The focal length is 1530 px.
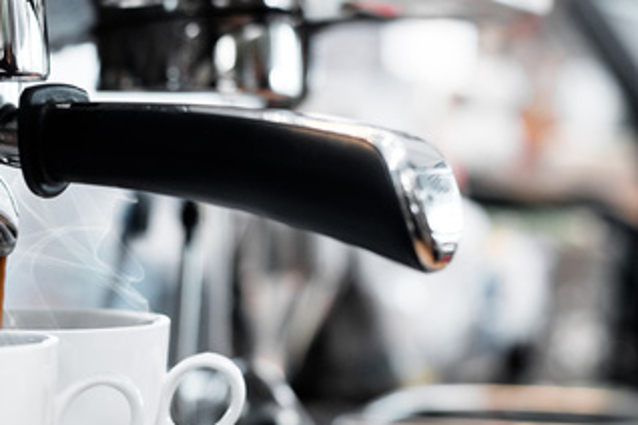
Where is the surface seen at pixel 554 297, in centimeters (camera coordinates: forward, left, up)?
(178, -27, -10)

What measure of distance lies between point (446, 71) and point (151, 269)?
1397 mm

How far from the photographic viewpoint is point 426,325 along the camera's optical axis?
150 centimetres

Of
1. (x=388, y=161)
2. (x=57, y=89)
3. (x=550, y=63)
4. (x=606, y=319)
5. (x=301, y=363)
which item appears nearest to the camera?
(x=388, y=161)

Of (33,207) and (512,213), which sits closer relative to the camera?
(33,207)

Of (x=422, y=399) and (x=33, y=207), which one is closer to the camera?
(x=33, y=207)

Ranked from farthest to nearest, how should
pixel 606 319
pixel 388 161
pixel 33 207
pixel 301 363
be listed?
pixel 606 319, pixel 301 363, pixel 33 207, pixel 388 161

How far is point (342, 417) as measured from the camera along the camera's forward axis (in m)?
1.08

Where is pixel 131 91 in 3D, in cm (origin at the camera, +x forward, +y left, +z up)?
(75, 9, 6)

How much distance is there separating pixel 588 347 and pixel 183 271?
0.97 meters

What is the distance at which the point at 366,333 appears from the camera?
1.35 metres

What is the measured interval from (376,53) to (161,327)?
4.80 ft

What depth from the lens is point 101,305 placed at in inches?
32.6

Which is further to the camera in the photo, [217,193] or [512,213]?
[512,213]

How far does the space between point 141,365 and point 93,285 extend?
26cm

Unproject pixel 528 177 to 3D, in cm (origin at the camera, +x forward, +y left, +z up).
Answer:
(234, -32, 5)

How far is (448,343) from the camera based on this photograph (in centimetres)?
157

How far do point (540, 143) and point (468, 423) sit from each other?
164 centimetres

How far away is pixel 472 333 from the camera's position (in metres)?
1.65

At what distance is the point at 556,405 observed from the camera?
111cm

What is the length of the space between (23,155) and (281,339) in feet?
3.21

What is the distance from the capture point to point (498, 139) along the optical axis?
8.15ft

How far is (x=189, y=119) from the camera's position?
1.64 ft
